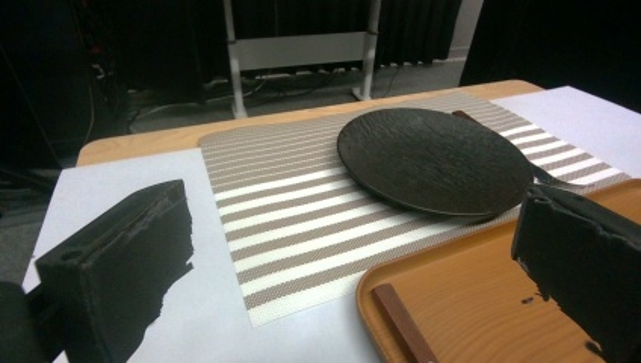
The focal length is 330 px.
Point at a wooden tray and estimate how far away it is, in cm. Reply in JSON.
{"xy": [481, 316], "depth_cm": 22.9}
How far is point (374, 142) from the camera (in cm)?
38.9
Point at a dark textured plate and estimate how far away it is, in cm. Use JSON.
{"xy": [430, 161], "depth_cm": 37.4}
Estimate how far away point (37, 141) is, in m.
1.090
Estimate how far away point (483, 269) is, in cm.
26.2
